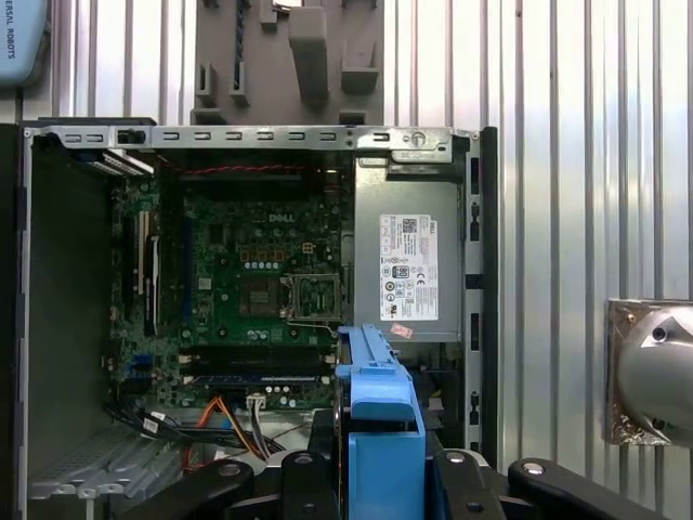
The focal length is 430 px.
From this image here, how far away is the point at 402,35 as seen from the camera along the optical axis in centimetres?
48.4

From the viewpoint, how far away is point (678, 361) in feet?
1.35

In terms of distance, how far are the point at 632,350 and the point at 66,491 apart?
537mm

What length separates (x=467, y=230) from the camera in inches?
12.16

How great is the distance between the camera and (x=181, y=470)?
0.39m

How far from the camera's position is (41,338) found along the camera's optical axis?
0.32 meters

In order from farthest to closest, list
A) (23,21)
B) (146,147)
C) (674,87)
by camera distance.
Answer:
(674,87), (23,21), (146,147)

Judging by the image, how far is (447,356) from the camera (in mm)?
391

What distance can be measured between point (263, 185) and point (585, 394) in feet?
1.37

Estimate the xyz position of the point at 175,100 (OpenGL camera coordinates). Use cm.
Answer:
(-18.8, 18.4, -47.7)

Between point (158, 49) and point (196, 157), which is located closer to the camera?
point (196, 157)

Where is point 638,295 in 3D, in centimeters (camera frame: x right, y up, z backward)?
(33.4, -3.4, -48.2)

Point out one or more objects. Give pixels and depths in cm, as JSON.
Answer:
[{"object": "blue rail", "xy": [374, 434], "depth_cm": 12.1}]

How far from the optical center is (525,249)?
481mm

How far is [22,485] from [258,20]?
0.48 meters

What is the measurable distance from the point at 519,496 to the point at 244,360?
1.208 ft

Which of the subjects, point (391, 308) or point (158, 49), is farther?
point (158, 49)

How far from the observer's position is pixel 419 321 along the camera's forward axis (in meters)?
0.32
